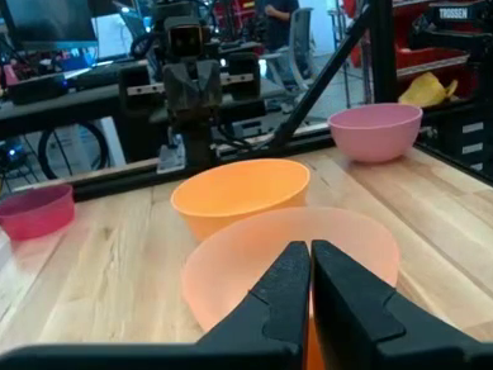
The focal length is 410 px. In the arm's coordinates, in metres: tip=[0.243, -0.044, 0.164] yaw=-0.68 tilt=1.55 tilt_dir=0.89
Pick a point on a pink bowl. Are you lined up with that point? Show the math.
Pink bowl: pixel (232, 271)
Where the gripper would land, going straight down: below the image
Gap right in the image ≈ -0.072 m
Gap up in the image ≈ 0.239 m
Image right, in the arm's axes = (cos(yaw), sin(yaw)) = (cos(-0.68), sin(-0.68)) = (0.778, -0.629)
Image up, in the arm's axes = (-sin(yaw), cos(yaw)) = (0.629, 0.778)
Move = gap right * image right + gap up * image up = -0.072 * (0.778, -0.629) + 0.239 * (0.629, 0.778) = (0.094, 0.231) m
Target = tip + move = (0.243, -0.044) + (0.094, 0.231) = (0.337, 0.187) m
Length of the move = sqrt(0.094^2 + 0.231^2) = 0.249 m
Lined up (within 0.02 m)? 0.249 >= 0.02, so no
